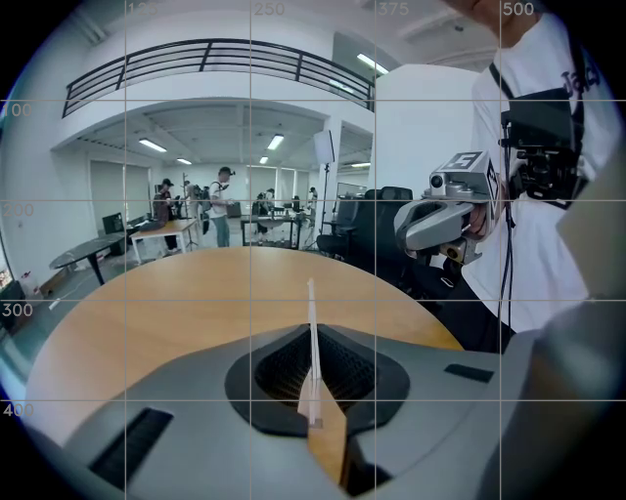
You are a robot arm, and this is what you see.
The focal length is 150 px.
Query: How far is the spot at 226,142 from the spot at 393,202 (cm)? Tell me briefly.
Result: Around 423.7cm.
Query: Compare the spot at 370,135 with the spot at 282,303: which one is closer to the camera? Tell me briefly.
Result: The spot at 282,303, it seems.
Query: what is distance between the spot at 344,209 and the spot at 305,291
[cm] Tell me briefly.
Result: 179.5cm
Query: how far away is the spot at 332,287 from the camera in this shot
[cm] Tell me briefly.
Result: Maybe 39.0cm.
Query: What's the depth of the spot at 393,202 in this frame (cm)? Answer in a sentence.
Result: That's 120.0cm.
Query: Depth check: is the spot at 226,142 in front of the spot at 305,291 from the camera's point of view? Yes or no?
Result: No
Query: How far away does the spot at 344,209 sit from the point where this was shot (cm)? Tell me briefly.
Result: About 194.9cm from the camera.
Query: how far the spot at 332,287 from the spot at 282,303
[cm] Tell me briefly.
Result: About 14.2cm apart.
